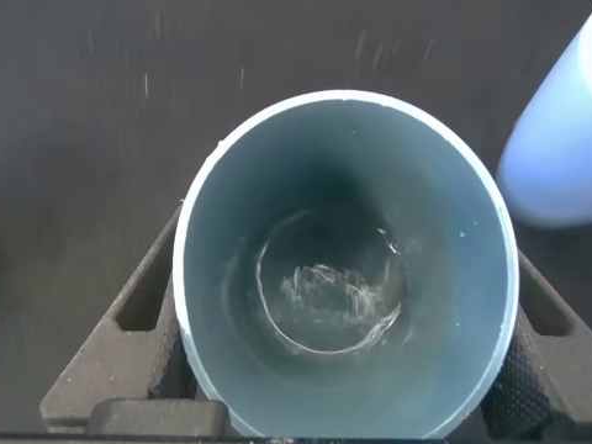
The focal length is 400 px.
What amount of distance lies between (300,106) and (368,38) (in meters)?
0.20

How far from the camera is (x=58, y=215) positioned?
0.774ft

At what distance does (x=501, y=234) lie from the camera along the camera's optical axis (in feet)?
0.28

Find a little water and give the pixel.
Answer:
(328,296)

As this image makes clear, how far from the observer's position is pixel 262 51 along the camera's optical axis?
266 millimetres

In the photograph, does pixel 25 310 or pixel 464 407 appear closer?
pixel 464 407

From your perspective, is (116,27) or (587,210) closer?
(587,210)

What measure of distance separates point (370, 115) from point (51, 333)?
208 mm

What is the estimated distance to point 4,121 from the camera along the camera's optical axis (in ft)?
0.83

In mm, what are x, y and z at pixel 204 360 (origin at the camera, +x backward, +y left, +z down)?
(-82, 19, 28)

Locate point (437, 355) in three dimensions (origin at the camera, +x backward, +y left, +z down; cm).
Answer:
(-10.3, -3.7, 3.5)

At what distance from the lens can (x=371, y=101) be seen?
0.289 ft

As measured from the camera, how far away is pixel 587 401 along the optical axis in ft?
0.23

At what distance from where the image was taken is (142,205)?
0.24 m

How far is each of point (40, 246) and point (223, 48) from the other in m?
0.17

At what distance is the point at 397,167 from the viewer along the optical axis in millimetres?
110

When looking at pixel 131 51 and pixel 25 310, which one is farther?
pixel 131 51

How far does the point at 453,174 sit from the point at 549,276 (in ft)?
0.54
